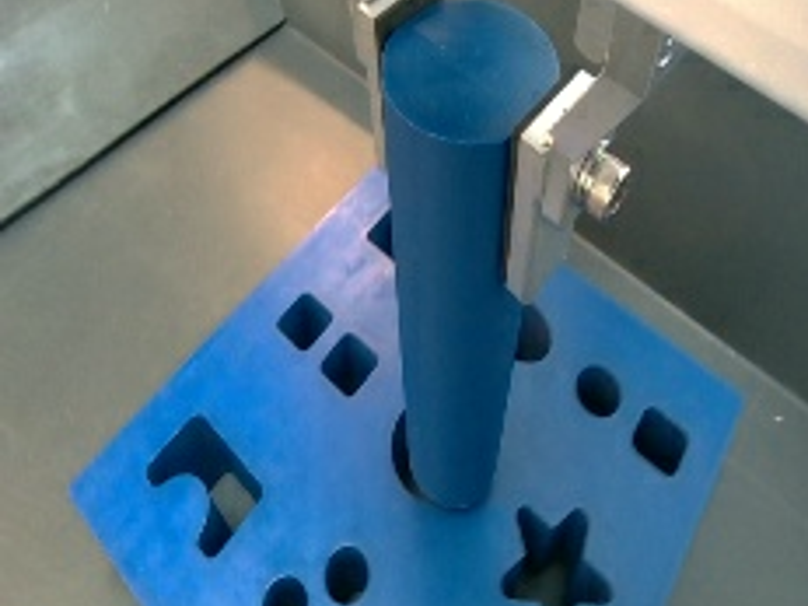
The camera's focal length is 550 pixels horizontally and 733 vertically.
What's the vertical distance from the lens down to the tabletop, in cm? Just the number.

28.2

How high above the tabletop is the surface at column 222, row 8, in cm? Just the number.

2.5

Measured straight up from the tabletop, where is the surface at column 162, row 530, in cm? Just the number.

5.0

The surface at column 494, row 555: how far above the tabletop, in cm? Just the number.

4.9

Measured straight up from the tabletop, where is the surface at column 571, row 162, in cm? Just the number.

21.0

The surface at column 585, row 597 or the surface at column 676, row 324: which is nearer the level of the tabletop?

surface at column 676, row 324

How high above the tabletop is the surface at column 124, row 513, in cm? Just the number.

5.0

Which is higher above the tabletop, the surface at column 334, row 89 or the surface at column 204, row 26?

surface at column 204, row 26

